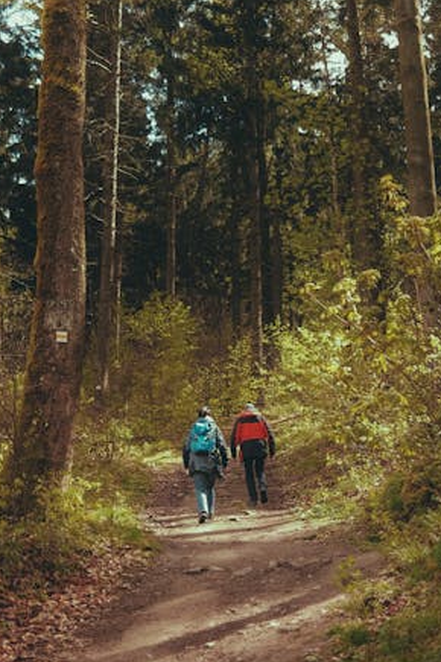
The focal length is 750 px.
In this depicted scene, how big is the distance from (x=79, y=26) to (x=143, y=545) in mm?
6676

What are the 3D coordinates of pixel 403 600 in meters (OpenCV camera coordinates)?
(1.45, 2.13, 5.84)

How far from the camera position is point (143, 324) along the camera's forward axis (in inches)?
1056

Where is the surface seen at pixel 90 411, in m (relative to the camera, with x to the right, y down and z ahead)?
(-3.43, 2.14, 19.82)

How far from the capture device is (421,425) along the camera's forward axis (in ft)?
17.6

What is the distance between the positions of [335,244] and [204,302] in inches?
571

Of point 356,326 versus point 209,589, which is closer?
point 356,326

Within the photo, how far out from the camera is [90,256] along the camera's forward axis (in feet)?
108

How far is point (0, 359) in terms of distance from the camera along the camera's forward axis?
32.5ft

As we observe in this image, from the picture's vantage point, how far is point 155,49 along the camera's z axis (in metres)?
24.8

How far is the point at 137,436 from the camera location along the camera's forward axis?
21.3m

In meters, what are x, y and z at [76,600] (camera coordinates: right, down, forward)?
(-1.46, 2.74, 7.56)

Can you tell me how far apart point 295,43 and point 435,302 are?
2237 cm

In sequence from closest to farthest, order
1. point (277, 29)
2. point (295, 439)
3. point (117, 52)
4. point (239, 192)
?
point (295, 439) < point (117, 52) < point (277, 29) < point (239, 192)

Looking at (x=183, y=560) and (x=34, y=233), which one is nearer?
(x=183, y=560)

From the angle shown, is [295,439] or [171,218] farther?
[171,218]

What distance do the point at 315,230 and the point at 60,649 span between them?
2644 centimetres

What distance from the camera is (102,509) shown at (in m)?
10.3

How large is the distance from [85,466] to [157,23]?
16.0m

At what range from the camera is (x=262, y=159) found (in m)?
27.0

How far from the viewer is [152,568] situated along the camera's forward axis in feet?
29.3

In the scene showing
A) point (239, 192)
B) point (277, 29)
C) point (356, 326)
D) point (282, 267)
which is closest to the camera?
point (356, 326)

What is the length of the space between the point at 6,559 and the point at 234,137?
21576mm
